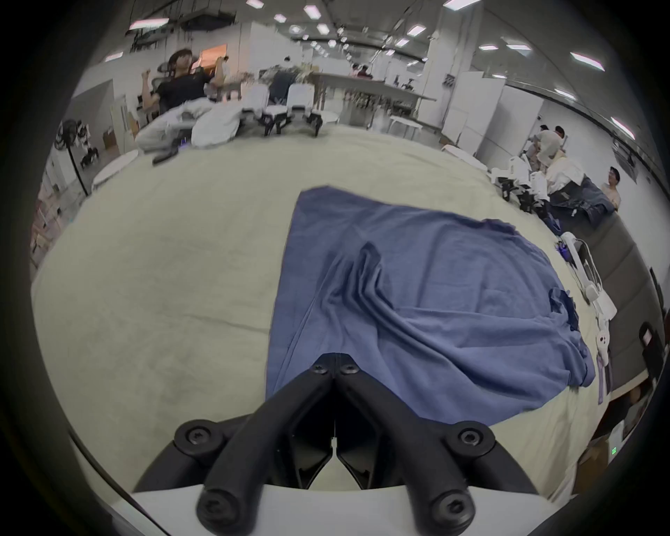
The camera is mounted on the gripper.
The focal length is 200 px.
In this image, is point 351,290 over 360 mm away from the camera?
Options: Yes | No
No
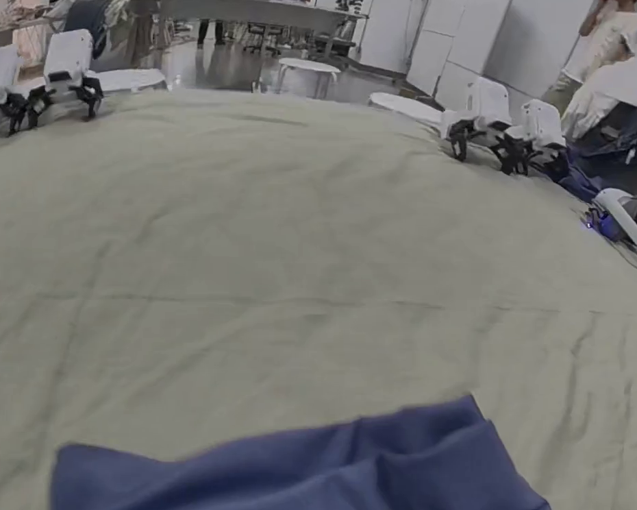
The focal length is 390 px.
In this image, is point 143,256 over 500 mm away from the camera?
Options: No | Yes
No
